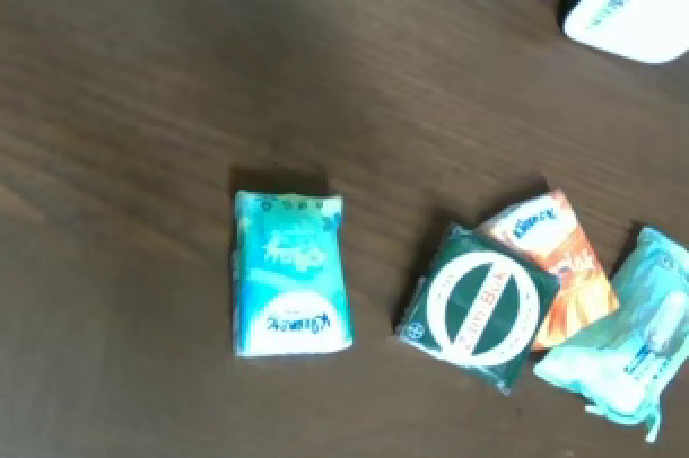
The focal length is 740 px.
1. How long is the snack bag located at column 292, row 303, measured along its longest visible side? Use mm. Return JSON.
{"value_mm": 72}
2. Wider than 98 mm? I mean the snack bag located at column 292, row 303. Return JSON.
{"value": false}
